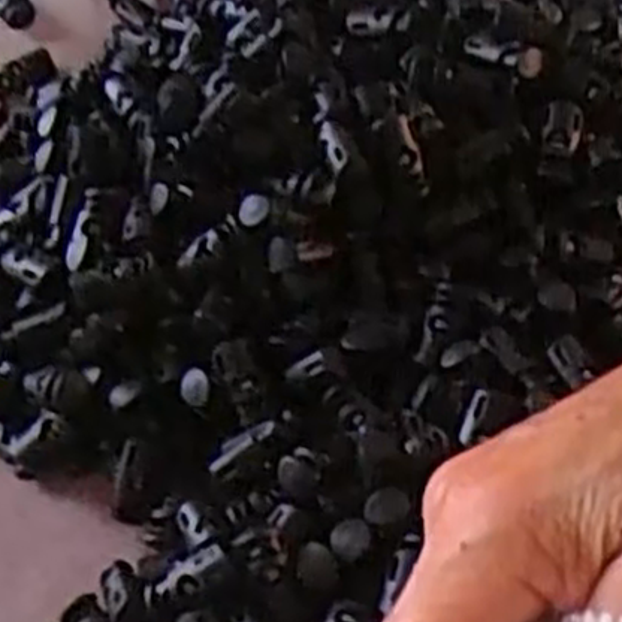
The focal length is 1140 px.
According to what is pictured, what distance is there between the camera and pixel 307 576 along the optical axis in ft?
1.029

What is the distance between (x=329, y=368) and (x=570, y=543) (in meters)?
0.161

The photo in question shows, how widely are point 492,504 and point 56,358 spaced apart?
0.198 meters

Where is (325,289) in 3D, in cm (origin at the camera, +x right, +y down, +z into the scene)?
(0.5, -0.7, 36.4)

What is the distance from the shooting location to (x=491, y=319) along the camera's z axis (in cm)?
35.6

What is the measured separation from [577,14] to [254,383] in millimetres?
177

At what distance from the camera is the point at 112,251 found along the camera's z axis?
0.370 m

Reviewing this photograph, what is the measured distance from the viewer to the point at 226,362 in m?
0.355

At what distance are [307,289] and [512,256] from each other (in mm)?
67

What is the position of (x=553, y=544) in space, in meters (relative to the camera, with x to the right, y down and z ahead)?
(0.043, 0.041, 0.197)

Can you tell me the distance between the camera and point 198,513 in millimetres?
341

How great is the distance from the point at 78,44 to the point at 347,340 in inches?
7.97

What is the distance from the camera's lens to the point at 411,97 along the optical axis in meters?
0.381

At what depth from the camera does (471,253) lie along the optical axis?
0.366m

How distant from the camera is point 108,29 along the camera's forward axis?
1.579 ft

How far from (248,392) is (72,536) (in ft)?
0.235

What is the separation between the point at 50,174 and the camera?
0.404 meters

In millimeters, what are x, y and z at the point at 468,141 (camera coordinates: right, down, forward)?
(53, -56, 378)
